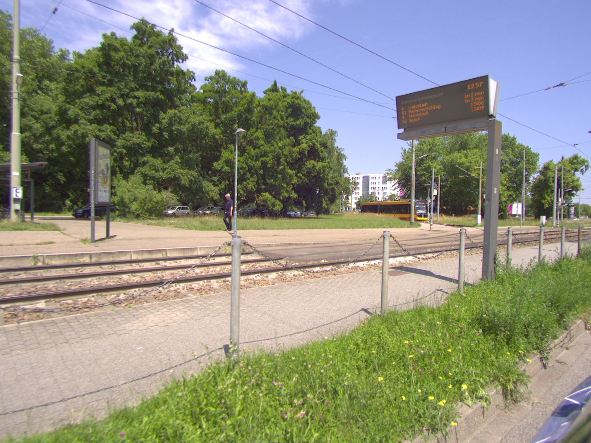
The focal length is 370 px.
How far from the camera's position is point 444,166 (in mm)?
72096

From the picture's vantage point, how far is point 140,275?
751 cm

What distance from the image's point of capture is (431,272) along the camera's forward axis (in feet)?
24.3

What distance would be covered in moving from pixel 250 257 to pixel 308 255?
176cm

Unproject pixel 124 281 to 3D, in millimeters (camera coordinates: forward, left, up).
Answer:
(6980, 3312, -1114)

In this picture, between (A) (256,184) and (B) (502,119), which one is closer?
(B) (502,119)

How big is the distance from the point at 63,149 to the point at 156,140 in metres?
7.16

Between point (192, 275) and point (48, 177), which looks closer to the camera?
point (192, 275)

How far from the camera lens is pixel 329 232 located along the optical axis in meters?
19.7

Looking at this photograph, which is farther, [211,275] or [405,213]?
[405,213]

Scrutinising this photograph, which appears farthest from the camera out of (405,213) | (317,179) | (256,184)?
(405,213)

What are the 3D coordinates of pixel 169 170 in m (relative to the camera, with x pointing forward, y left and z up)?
(27.66, 9.62, 3.79)

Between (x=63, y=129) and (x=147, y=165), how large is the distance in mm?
7206

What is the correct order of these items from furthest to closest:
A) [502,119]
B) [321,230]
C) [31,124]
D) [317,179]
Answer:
1. [317,179]
2. [31,124]
3. [321,230]
4. [502,119]

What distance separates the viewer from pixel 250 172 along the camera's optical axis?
33.7 metres

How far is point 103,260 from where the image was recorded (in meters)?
9.27

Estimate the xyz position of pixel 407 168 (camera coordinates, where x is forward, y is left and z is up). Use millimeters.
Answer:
(80066, -24183, 10948)

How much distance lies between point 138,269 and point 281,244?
6286 mm

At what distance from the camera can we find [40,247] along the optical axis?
9313 mm

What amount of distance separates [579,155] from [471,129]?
2022cm

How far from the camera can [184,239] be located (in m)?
12.8

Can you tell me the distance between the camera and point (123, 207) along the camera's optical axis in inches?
1034

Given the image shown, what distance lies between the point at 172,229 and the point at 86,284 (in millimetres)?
11415
